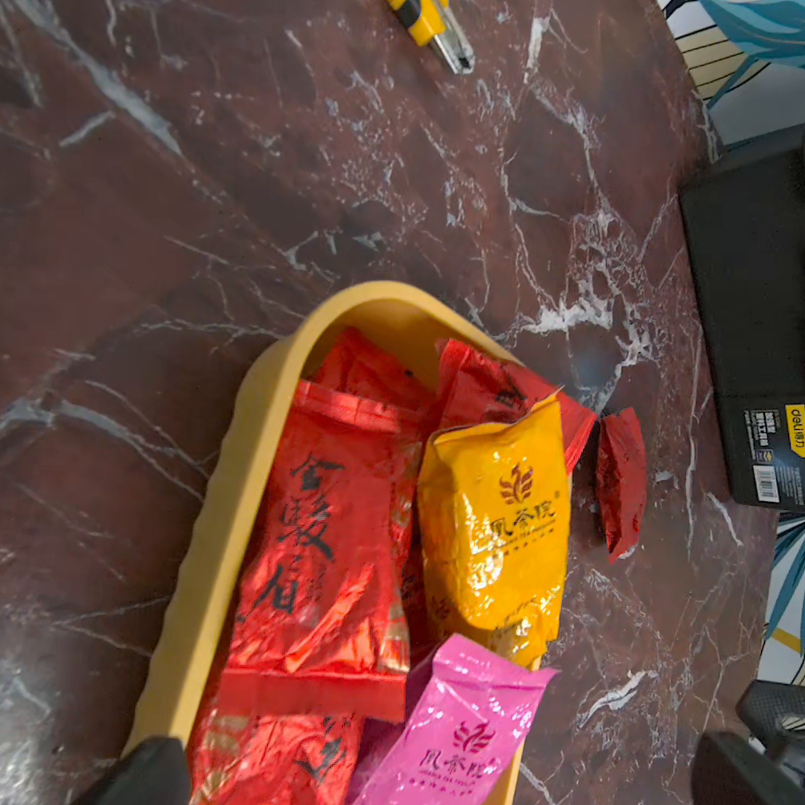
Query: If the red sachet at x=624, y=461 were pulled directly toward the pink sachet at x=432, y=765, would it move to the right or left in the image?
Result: Left
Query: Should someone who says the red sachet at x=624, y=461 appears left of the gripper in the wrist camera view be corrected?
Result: Yes
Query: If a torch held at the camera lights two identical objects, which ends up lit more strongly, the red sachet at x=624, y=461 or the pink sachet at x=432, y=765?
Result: The pink sachet
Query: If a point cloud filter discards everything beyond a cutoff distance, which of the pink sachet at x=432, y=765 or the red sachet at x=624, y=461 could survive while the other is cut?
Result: The pink sachet
